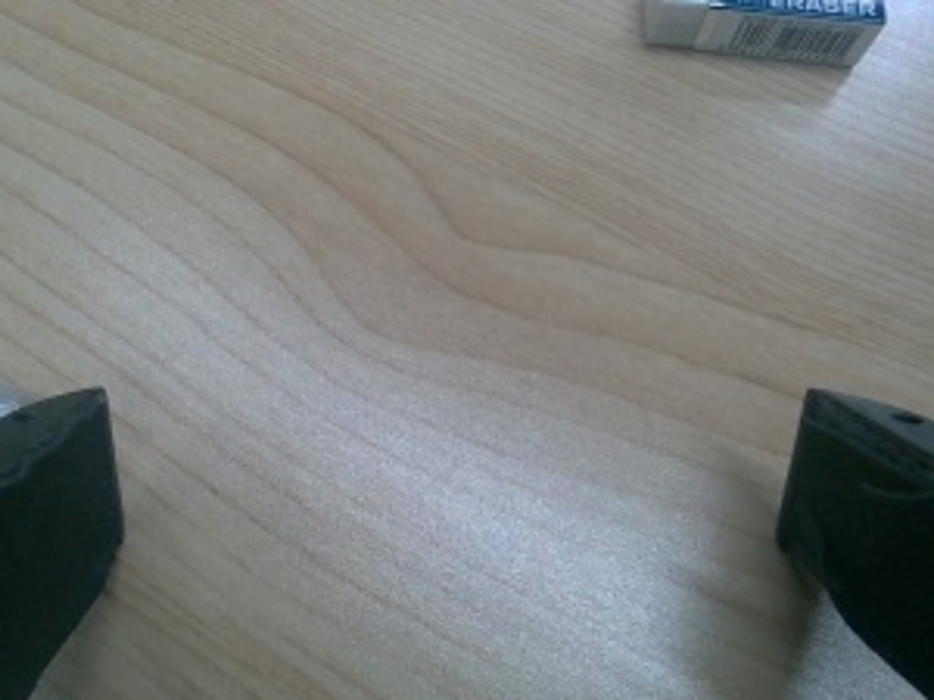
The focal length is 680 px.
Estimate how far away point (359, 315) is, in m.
0.113
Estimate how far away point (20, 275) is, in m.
0.117
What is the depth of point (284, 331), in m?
0.112
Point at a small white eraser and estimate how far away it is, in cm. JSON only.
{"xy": [823, 32], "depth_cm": 13.4}
